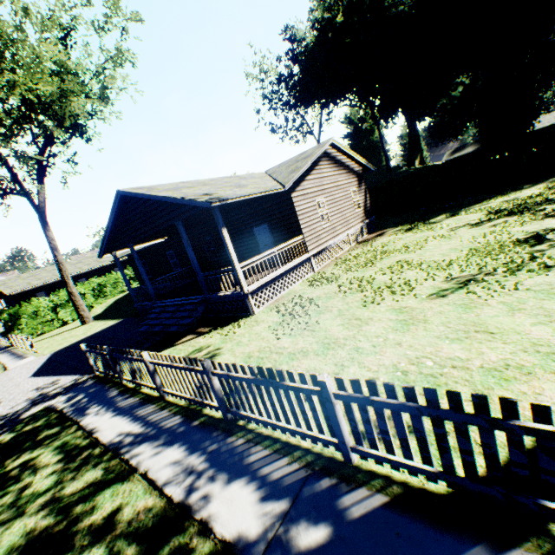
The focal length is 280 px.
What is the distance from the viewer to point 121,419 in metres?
6.41

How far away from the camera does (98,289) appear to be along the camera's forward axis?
29750mm

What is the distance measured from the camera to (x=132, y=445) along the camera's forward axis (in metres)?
5.34

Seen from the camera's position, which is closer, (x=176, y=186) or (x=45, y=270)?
(x=176, y=186)

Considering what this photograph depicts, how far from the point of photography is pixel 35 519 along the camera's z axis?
4336 mm

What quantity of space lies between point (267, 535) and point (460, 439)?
89.7 inches

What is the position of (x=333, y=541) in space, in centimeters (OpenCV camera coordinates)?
(56, 264, 278)

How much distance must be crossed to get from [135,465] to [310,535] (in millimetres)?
3410

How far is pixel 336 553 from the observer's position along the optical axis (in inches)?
105

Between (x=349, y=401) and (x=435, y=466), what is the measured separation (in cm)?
125

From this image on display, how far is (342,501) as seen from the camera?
3.11 metres

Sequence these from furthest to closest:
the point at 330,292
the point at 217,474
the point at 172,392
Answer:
the point at 330,292
the point at 172,392
the point at 217,474

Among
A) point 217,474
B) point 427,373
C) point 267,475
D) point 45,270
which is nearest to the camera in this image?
point 267,475

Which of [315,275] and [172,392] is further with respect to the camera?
[315,275]

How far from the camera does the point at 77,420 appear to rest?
23.3 ft

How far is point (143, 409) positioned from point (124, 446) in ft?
3.73

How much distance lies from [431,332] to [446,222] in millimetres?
12799

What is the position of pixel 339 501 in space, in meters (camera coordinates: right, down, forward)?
(0.70, 2.52, 3.12)

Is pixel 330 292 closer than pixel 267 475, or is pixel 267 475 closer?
pixel 267 475

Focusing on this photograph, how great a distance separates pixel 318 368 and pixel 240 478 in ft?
8.81

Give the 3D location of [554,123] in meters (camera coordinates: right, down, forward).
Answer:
(55.32, -30.73, 55.41)

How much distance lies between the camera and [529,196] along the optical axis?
50.2 ft

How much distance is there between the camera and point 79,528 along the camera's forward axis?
3898mm
